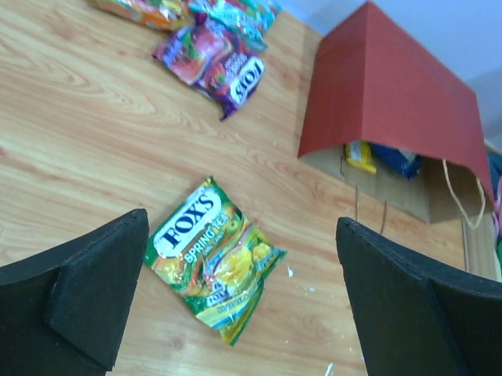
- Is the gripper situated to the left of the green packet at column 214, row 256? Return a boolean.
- false
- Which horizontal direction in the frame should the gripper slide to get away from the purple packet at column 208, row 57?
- right
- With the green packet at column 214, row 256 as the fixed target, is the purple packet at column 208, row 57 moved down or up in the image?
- down
